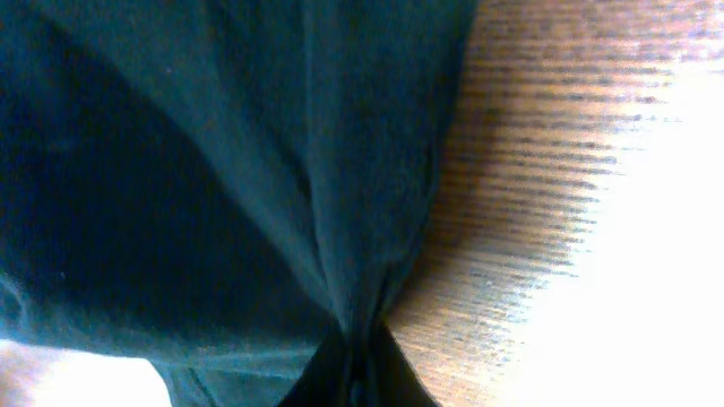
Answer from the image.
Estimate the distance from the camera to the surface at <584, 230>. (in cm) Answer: Roughly 6.8cm
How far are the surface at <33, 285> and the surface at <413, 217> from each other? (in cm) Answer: Roughly 14.3cm
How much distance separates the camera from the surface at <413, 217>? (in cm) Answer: Roughly 7.8cm
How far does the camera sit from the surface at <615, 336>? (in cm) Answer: Roughly 7.4cm
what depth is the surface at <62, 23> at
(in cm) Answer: Roughly 9.1cm
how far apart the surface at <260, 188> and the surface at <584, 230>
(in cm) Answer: Roughly 6.9cm
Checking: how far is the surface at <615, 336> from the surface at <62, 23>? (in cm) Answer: Roughly 14.6cm
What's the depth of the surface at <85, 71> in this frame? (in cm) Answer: Roughly 9.4cm
